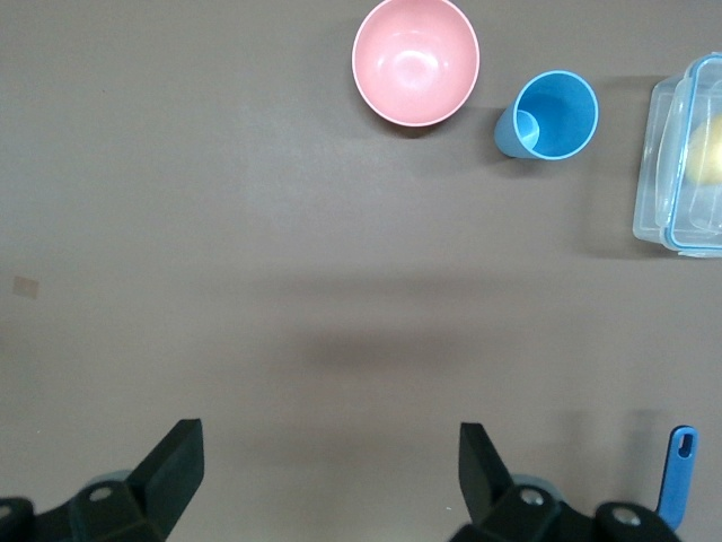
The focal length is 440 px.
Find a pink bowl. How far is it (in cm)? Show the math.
Location: (414, 59)
Edge pixels: (352, 63), (478, 63)
Apparent span = 478 − 352 = 126 px
Physical span ≈ 13.5 cm
Distance from the camera = focal length × physical span ÷ apparent span = 440 × 13.5 ÷ 126 = 47.1 cm
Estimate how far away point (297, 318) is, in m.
0.553
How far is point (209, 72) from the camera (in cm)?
50.8
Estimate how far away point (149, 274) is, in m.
0.542
